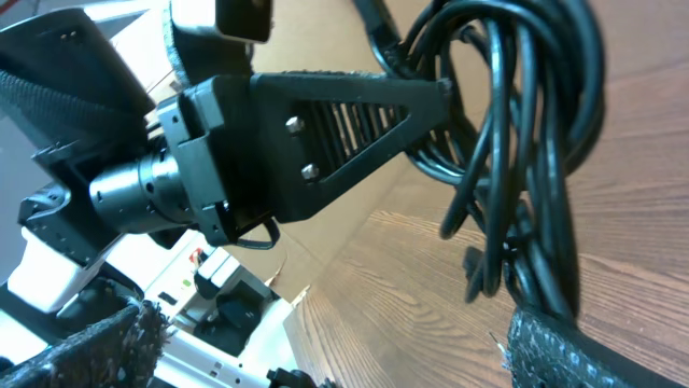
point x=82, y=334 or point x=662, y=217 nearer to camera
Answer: Point x=82, y=334, it seems.
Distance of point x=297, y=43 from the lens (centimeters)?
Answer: Estimated at 99.4 cm.
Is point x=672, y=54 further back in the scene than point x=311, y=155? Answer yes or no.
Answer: Yes.
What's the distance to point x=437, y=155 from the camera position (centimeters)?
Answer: 14.5 cm from the camera.
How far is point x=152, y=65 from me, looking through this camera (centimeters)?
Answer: About 90.1 cm from the camera.
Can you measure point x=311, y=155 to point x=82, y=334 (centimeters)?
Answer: Around 10.1 cm, point to point.
